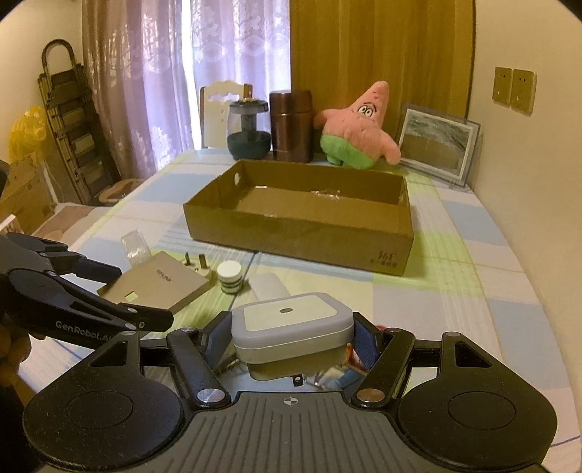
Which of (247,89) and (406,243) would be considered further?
(247,89)

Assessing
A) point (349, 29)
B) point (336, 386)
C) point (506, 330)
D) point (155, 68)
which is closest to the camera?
point (336, 386)

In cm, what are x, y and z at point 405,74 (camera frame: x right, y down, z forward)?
(29.8, -46.1, 55.3)

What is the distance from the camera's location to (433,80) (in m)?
0.54

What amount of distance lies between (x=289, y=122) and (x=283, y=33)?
3.446 feet

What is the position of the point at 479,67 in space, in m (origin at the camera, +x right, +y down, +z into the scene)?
(0.485, -0.473, 0.447)

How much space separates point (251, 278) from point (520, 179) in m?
0.51

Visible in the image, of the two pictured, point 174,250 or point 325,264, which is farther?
point 174,250

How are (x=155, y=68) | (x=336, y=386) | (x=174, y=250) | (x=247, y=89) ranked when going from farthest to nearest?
(x=155, y=68) → (x=247, y=89) → (x=174, y=250) → (x=336, y=386)

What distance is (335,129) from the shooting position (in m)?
0.60

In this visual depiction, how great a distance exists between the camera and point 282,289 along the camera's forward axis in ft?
1.09

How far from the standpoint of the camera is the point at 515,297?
299mm

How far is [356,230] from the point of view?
0.33 m

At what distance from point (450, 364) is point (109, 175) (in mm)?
2581

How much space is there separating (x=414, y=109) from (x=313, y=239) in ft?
1.68

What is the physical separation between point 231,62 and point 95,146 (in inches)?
54.62

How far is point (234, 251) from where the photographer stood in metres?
0.41

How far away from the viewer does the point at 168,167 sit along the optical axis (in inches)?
27.24

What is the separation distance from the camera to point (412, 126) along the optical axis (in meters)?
0.60

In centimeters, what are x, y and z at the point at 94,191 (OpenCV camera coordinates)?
(-162.2, -49.6, 178.1)

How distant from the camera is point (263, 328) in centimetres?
11.0

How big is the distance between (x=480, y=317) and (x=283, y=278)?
0.882 feet

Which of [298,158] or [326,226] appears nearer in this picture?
[326,226]
